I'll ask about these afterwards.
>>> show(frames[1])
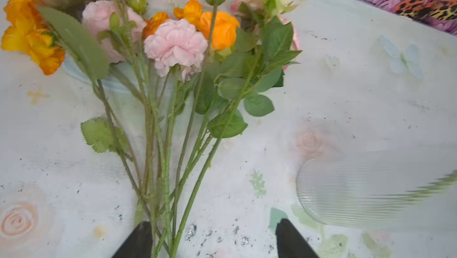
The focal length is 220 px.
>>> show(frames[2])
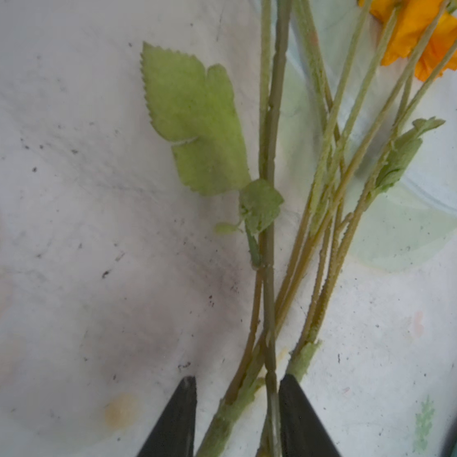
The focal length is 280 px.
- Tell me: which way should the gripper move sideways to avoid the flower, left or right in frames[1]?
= right
